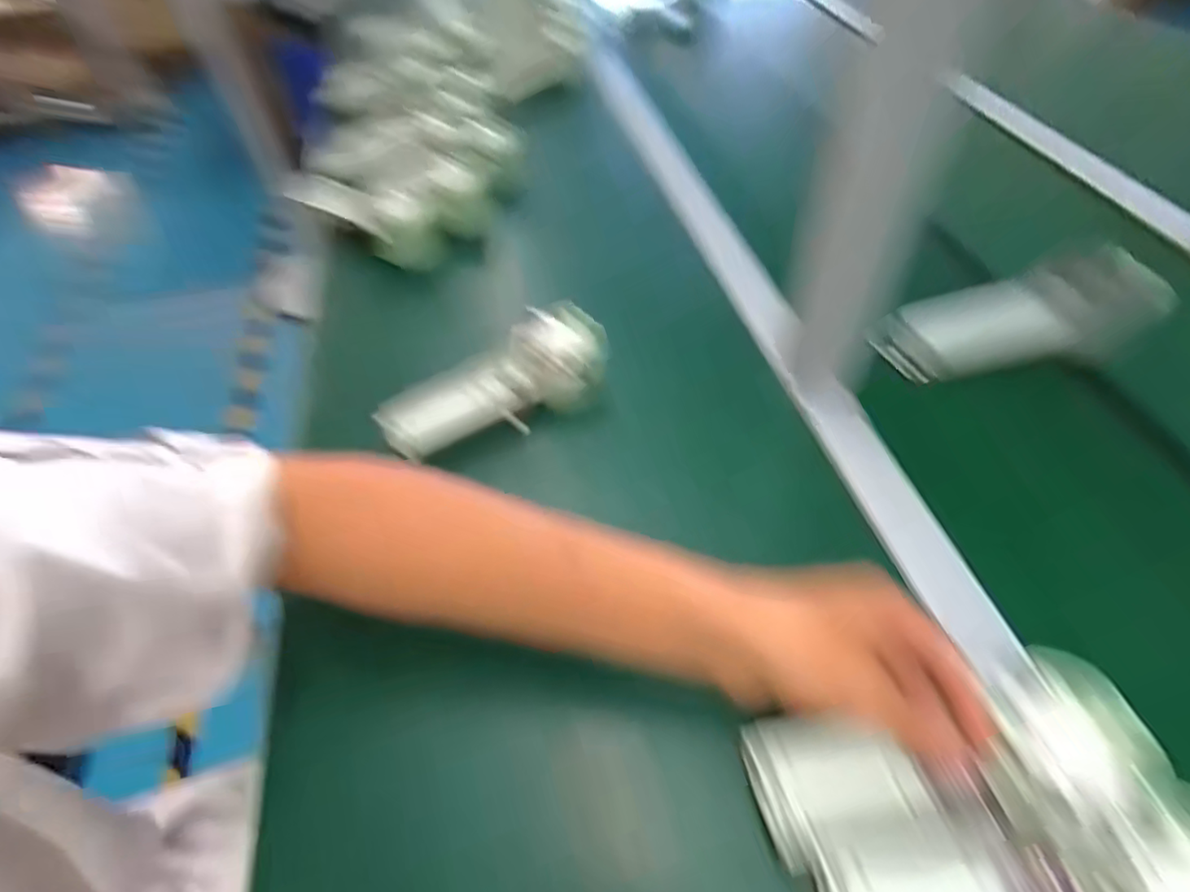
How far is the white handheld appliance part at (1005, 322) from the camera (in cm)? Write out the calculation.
Edges: (897, 371), (1165, 279)
Real size ≈ 22.3 cm
Size in pixels = √((1165 - 897)² + (371 - 279)²) = 283 px
Focal length ≈ 600 px
Depth = focal length · real size / size in pixels = 600 · 22.3 / 283 = 47.3 cm
